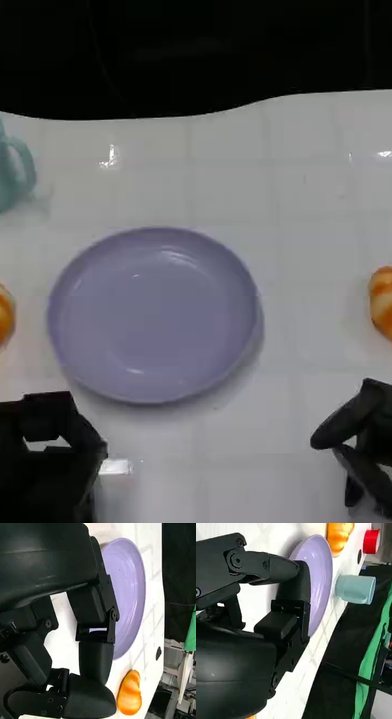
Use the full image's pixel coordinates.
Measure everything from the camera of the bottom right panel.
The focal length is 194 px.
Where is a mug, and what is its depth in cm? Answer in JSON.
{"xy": [355, 589], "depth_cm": 52.2}
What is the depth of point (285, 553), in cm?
30.0
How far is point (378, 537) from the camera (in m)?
0.774
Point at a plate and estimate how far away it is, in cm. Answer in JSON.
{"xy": [318, 581], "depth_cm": 41.1}
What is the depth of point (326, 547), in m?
0.376
